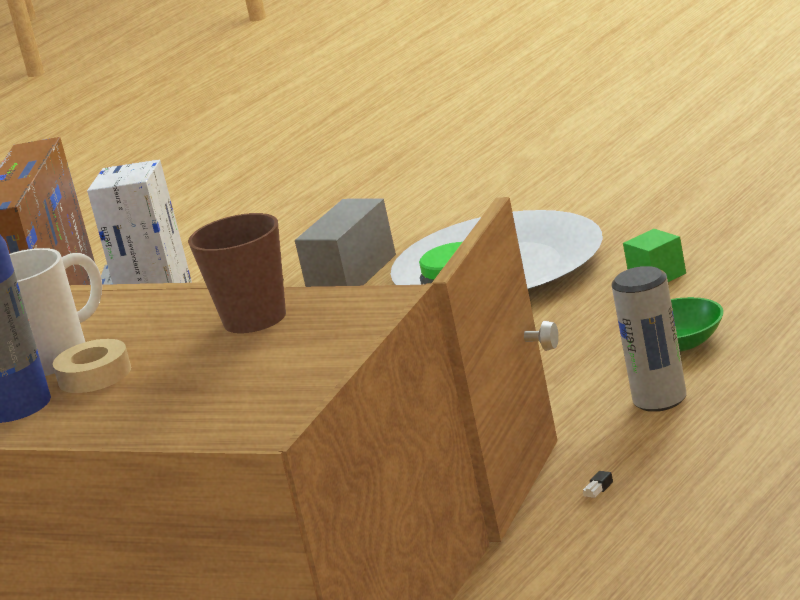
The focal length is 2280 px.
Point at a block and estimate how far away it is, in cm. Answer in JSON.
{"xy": [346, 244], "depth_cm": 261.1}
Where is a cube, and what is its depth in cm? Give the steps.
Location: (656, 252)
Edges: (626, 261), (682, 251)
Span in the image = sqrt((682 - 626)^2 + (261 - 251)^2) = 57 px
Actual span: about 6.1 cm
Distance from the camera = focal length * actual span / span in the image = 2280 * 6.1 / 57 = 244.0 cm
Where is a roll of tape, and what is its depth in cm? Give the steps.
Location: (92, 365)
Edges: (56, 375), (127, 355)
Span in the image = sqrt((127 - 56)^2 + (375 - 355)^2) = 74 px
Actual span: about 5.9 cm
Distance from the camera = focal length * actual span / span in the image = 2280 * 5.9 / 74 = 181.8 cm
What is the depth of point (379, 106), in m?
3.250
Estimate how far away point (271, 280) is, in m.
1.903
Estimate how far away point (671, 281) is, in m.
2.480
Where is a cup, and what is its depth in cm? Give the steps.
Location: (242, 270)
Edges: (231, 216), (245, 332)
Span in the image = sqrt((245 - 231)^2 + (332 - 216)^2) = 117 px
Actual span: about 10.4 cm
Distance from the camera = focal length * actual span / span in the image = 2280 * 10.4 / 117 = 202.7 cm
